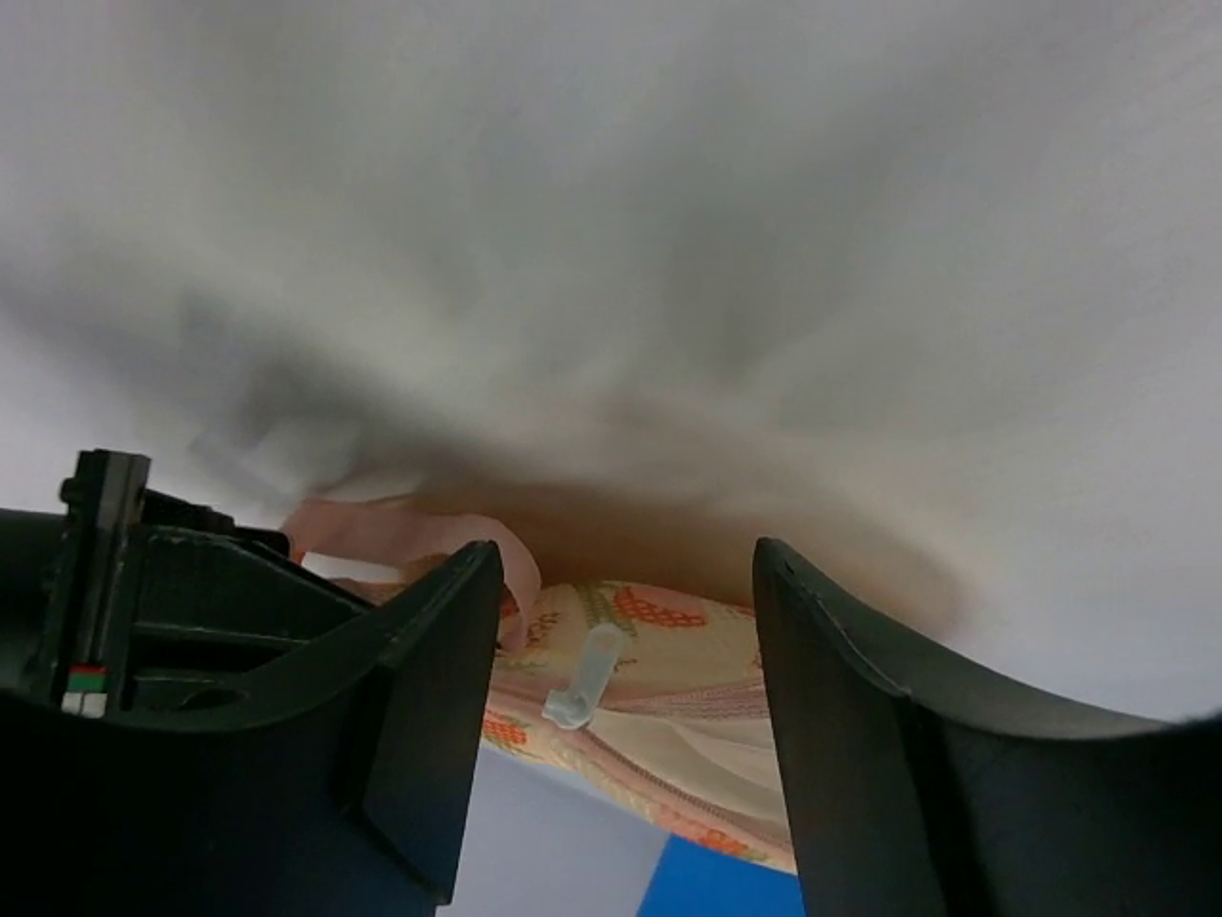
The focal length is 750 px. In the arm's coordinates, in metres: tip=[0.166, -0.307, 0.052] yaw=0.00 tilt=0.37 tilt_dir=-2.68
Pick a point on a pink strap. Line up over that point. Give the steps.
Pink strap: pixel (384, 533)
Where the gripper would land: (686, 394)
Offset right in the image ≈ -0.102 m
Offset up in the image ≈ -0.105 m
Image right, in the arm's axes = (cos(yaw), sin(yaw)) = (cos(0.00), sin(0.00)) = (1.000, 0.000)
Image up, in the arm's axes = (-sin(yaw), cos(yaw)) = (0.000, 1.000)
Move = offset right * image right + offset up * image up = -0.102 * (1.000, 0.000) + (-0.105) * (0.000, 1.000) = (-0.102, -0.105) m
Target = tip + move = (0.166, -0.307) + (-0.102, -0.105) = (0.064, -0.412) m
Distance to move = sqrt((-0.102)^2 + (-0.105)^2) = 0.146 m
Lined up before moving (within 0.02 m)? 0.146 >= 0.02, so no
